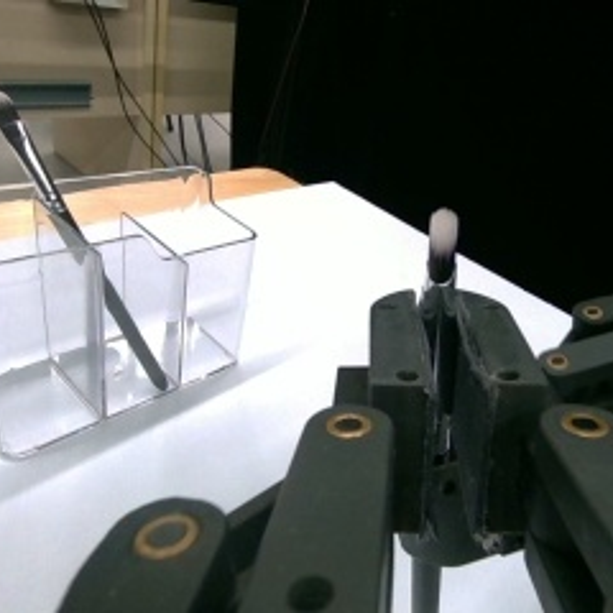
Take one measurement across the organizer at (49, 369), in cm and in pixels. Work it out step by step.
Real span ≈ 11.4 cm
Edge pixels: (75, 179), (129, 410)
Span in pixels = sqrt((129 - 75)^2 + (410 - 179)^2) = 237 px
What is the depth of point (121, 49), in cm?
134.0
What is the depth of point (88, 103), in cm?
135.9
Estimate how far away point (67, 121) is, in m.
1.785
